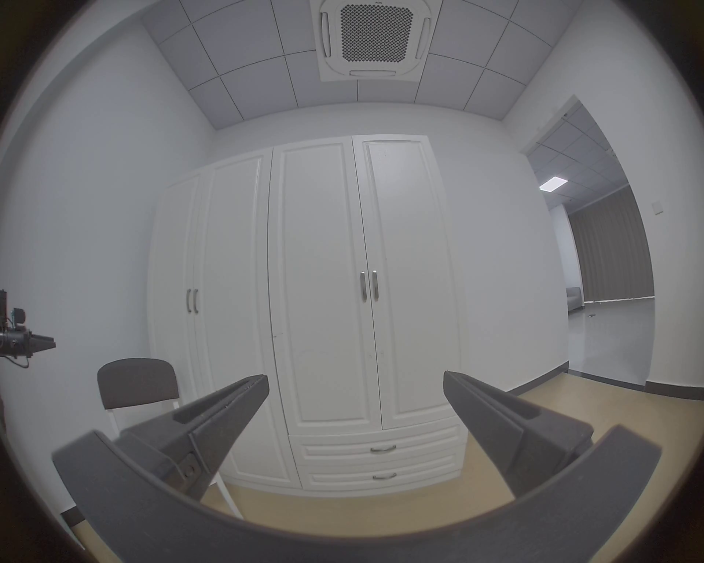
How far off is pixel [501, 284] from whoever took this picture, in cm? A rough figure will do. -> 128cm
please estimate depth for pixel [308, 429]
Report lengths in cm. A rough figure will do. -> 66cm
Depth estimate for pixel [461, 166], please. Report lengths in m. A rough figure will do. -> 1.40m
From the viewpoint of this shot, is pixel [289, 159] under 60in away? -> Yes
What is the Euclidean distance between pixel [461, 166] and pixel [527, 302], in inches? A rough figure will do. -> 52in
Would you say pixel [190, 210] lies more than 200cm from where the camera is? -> No
